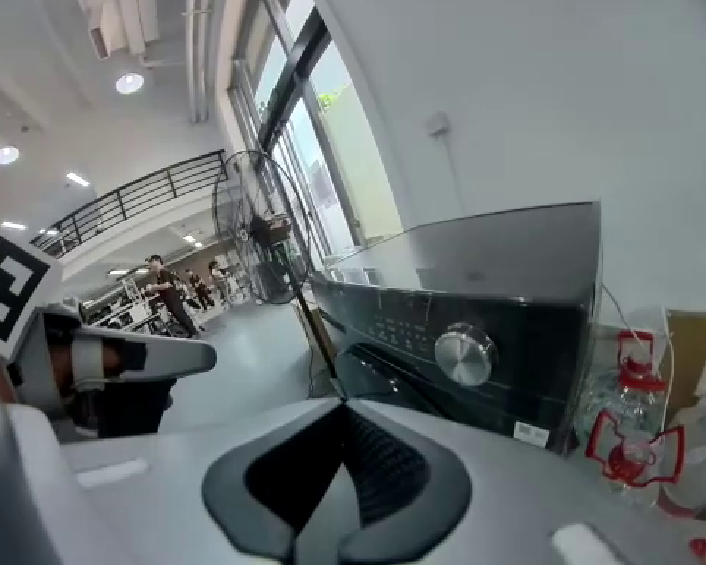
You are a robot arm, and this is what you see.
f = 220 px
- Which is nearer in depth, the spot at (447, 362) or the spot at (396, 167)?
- The spot at (447, 362).
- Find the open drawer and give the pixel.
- Not in this picture.
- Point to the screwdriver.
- Not found.
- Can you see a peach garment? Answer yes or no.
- No.
